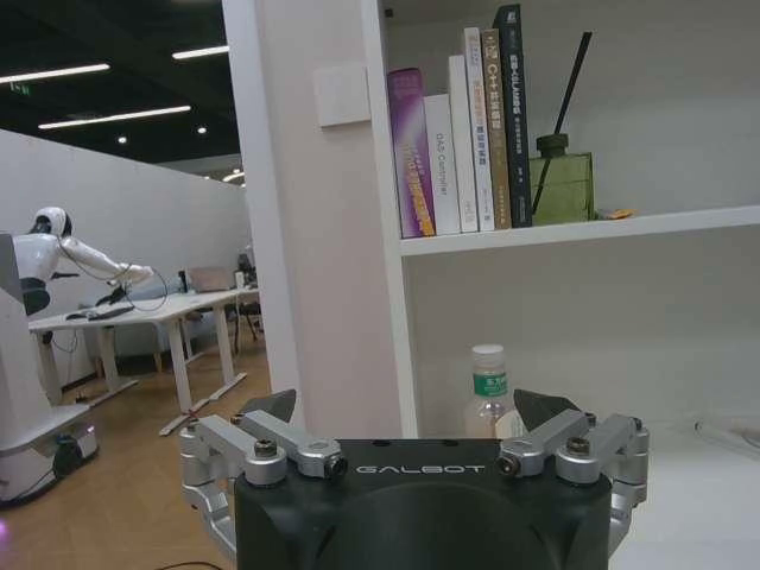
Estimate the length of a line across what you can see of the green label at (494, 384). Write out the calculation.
Physical size ≈ 3.9 cm
Edge pixels: (474, 385), (506, 384)
Apparent size = √((506 - 474)² + (385 - 384)²) = 32 px
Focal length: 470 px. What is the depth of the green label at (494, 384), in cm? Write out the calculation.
Distance from the camera = focal length × physical size / apparent size = 470 × 3.9 / 32 = 57.3 cm
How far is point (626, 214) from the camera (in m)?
0.55
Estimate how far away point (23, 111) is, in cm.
561.0
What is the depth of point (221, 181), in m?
6.48
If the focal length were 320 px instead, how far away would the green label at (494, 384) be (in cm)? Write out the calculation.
Distance from the camera = focal length × physical size / apparent size = 320 × 3.9 / 32 = 39.0 cm
